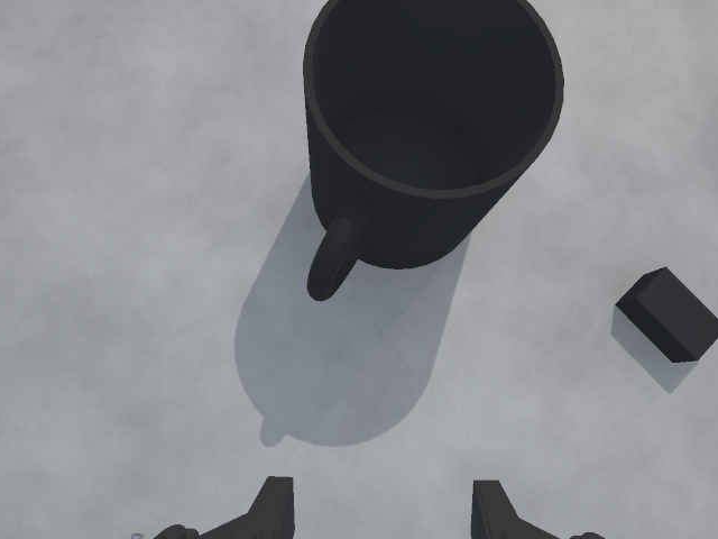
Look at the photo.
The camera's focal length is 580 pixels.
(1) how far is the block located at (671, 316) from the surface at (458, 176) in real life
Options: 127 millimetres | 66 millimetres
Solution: 127 millimetres
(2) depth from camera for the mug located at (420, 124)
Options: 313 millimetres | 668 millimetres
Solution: 313 millimetres
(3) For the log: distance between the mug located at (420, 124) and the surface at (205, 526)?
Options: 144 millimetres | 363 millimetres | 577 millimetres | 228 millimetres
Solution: 228 millimetres
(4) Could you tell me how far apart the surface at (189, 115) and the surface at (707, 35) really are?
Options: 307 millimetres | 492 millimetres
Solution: 307 millimetres
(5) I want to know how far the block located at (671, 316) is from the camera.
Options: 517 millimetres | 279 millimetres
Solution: 279 millimetres
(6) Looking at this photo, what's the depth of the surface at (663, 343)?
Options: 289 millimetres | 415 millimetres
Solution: 289 millimetres
